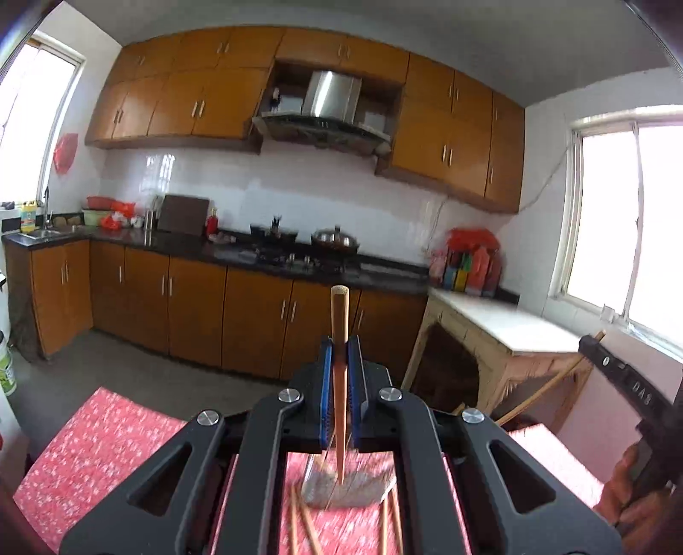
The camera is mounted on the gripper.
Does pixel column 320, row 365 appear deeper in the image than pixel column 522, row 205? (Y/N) N
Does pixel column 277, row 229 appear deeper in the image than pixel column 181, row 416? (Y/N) Y
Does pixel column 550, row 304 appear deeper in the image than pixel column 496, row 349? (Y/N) Y
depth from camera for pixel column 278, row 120 1.33 m
